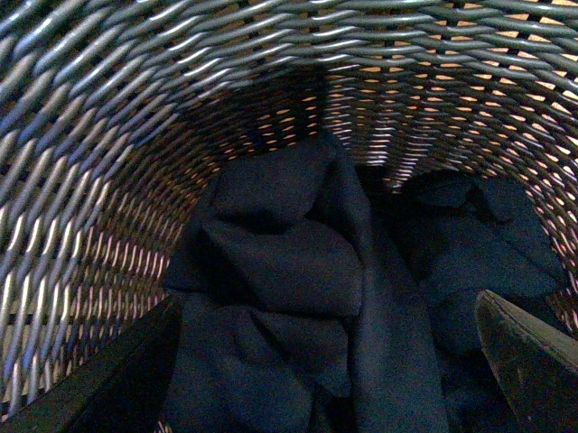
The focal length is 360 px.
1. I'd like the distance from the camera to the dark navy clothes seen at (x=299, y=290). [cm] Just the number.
18.1
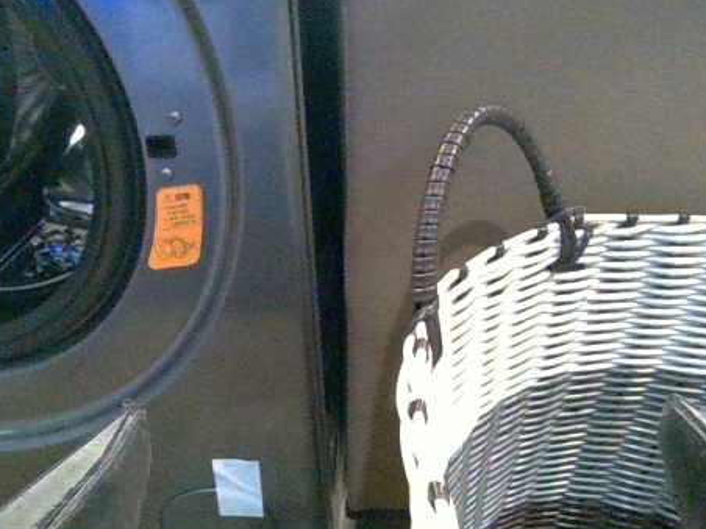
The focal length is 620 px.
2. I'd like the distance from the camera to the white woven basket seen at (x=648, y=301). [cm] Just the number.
41.0
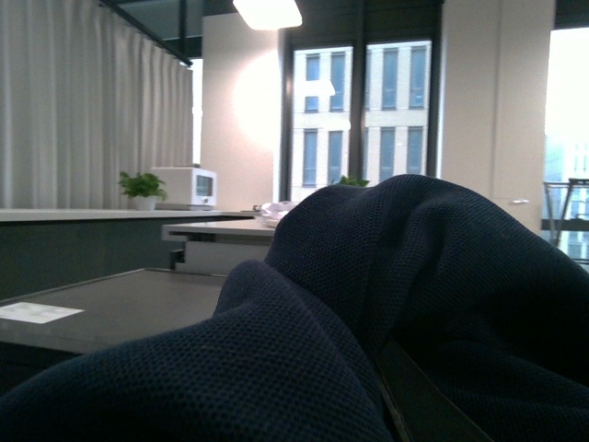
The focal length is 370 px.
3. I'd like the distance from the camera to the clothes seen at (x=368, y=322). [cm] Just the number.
7.7
